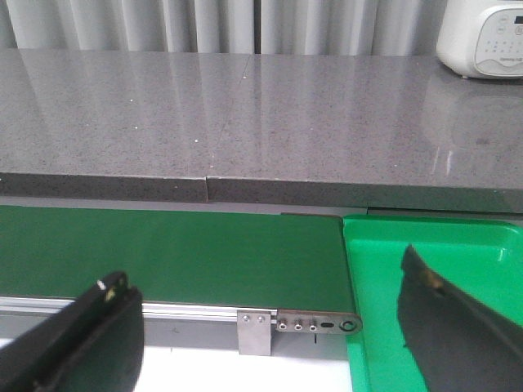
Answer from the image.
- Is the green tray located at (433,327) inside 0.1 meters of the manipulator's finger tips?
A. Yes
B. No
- A
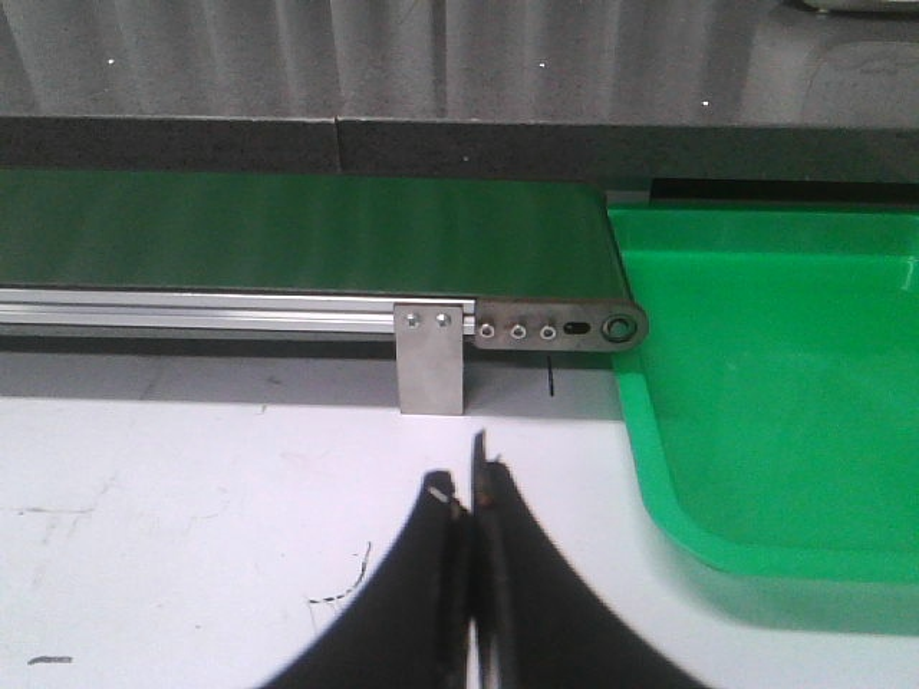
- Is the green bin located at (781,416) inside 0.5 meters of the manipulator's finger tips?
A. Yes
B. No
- A
